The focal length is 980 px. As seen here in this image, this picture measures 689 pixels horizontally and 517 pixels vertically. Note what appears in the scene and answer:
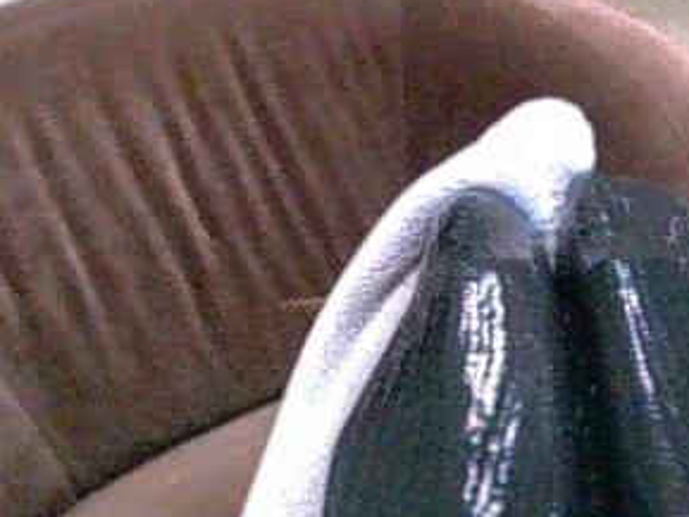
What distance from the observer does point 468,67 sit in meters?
0.79

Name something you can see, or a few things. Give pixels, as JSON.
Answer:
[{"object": "white fabric", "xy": [323, 475]}]

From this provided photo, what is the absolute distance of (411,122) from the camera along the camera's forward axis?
81.5 centimetres

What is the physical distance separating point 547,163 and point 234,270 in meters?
0.73

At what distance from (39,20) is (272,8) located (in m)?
0.19

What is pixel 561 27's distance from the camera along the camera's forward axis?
758mm

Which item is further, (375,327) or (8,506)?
(8,506)

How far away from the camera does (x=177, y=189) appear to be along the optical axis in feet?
2.63

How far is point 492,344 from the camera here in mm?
68

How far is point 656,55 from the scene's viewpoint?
2.398 ft

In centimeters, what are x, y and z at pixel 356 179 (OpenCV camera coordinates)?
(1.1, -6.6, 82.6)

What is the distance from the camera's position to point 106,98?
0.80 meters

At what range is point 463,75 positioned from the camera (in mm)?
792

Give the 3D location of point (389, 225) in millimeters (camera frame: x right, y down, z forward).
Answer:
(5, -4, 106)

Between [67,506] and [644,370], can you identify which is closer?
[644,370]

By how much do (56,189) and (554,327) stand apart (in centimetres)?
74.2

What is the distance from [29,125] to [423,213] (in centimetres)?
73.1
